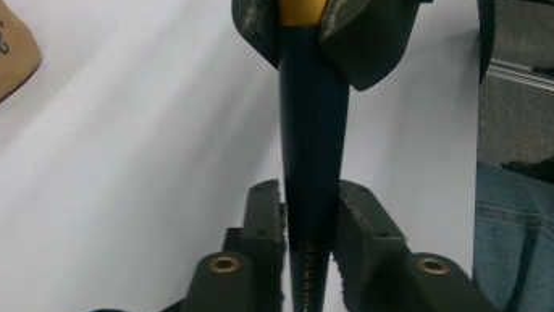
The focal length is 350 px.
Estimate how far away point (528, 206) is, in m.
0.278
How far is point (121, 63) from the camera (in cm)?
25.1
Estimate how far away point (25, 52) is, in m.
0.231
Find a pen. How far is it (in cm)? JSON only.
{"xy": [312, 84], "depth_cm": 8.0}
